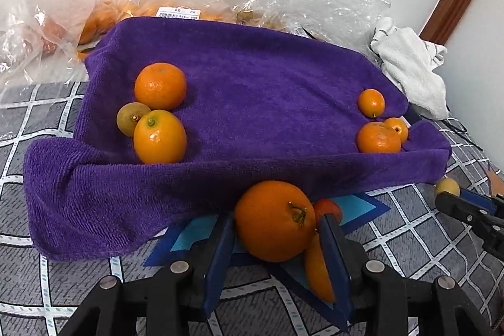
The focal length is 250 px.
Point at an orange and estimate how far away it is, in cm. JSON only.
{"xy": [273, 214], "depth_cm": 10.6}
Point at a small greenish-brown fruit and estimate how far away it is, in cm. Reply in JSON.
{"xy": [131, 113], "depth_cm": 13.2}
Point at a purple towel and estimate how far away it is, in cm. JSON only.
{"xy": [269, 107], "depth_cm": 21.8}
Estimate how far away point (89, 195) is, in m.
0.084
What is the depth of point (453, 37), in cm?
50.4
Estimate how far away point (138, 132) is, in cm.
11.9
